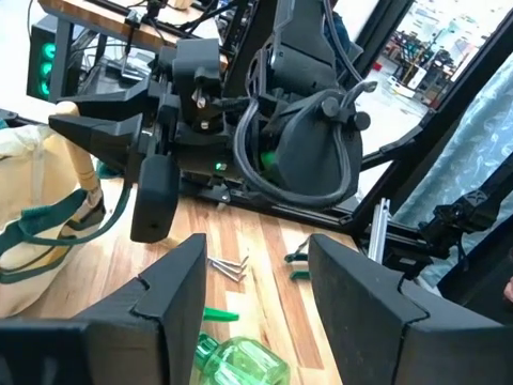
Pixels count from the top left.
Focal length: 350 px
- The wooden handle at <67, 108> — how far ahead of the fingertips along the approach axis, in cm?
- 18.2 cm
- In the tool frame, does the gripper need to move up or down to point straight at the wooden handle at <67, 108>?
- Up
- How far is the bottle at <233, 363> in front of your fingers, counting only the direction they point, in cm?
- 15.9 cm
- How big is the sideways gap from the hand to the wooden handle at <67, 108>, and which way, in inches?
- Left: 5.5 in
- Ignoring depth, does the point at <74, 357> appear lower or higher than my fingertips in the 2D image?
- Lower
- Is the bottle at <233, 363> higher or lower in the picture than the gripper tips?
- Lower
